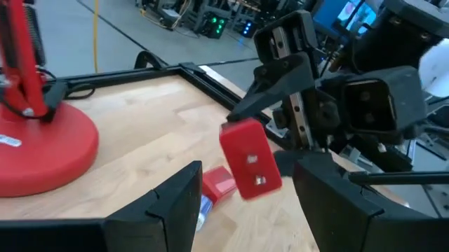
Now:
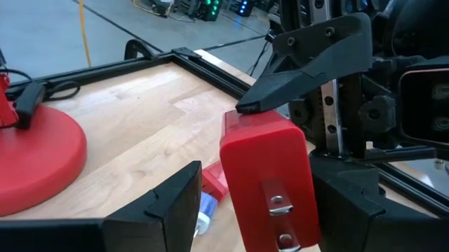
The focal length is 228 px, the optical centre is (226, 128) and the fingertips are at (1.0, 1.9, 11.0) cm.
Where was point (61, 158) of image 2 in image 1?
[77, 151]
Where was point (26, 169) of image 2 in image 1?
[45, 157]
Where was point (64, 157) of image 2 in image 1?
[79, 151]
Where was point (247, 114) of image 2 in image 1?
[233, 121]
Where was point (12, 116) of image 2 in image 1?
[44, 108]
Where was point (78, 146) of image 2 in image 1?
[91, 142]
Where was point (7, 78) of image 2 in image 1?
[44, 76]
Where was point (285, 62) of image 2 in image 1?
[262, 86]
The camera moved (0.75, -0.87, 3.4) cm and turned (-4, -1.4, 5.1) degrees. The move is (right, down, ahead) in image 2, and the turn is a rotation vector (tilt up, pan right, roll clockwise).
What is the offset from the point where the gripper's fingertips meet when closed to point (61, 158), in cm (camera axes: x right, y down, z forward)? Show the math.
In image 1: (77, 151)
Lens distortion: small
Without the rotation = (77, 151) rotated by (4, 1.4, -5.1) degrees = (88, 147)
Shift in x = 88 − 61 = 27 px
Pixels from centre = 88 − 226 = -138 px
Depth = (focal length × move right − pixels from centre × move ahead) / shift = (228 × 0.75 − (-138) × 3.4) / 27 = (171 − (-469.2)) / 27 = 640.2 / 27 = 23.7 cm
Right of the camera ≈ -17.4 cm
Down from the camera ≈ 3.2 cm
Offset = (right, down, depth) − fingertips = (-17.4, 3.2, 23.7) − (1.0, 1.9, 11.0) = (-18.4, 1.3, 12.7) cm
Would closing now pinch that exact spot? no
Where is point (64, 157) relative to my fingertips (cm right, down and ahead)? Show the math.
In image 1: (79, 151)
Lens distortion: small
Without the rotation = (79, 151) rotated by (4, 1.4, -5.1) degrees = (90, 147)
Shift in x = 90 − 64 = 26 px
Pixels from centre = 90 − 226 = -136 px
Depth = (focal length × move right − pixels from centre × move ahead) / shift = (228 × 0.75 − (-136) × 3.4) / 26 = (171 − (-462.4)) / 26 = 633.4 / 26 = 24.4 cm
Right of the camera ≈ -17.6 cm
Down from the camera ≈ 3.2 cm
Offset = (right, down, depth) − fingertips = (-17.6, 3.2, 24.4) − (1.0, 1.9, 11.0) = (-18.6, 1.3, 13.4) cm
Would closing now pinch that exact spot? no
